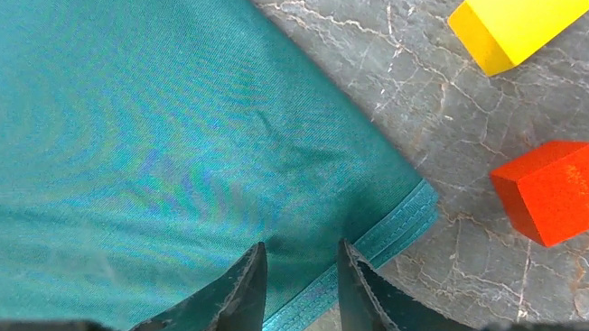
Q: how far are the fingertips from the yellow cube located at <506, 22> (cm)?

9.9

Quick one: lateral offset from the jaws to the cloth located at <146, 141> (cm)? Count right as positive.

-6.1

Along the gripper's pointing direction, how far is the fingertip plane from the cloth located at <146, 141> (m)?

0.036

